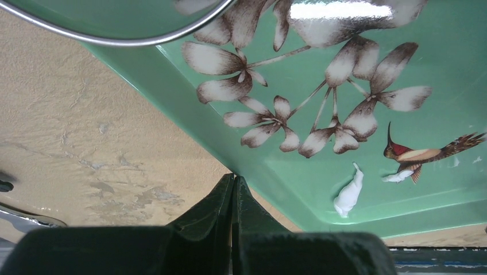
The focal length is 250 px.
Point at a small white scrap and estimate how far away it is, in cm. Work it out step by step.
Position in the image: (396, 177)
Edges: (385, 182), (413, 171)
Apparent size = √((413 − 385)² + (182 − 171)²) = 30 px
True size ≈ 2.0 cm
Depth = focal length × true size / apparent size = 250 × 2.0 / 30 = 16.7 cm
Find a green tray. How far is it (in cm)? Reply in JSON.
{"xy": [430, 42], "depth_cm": 10.0}
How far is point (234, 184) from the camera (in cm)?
12.0
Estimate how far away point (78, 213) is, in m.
0.24
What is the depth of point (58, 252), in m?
0.03
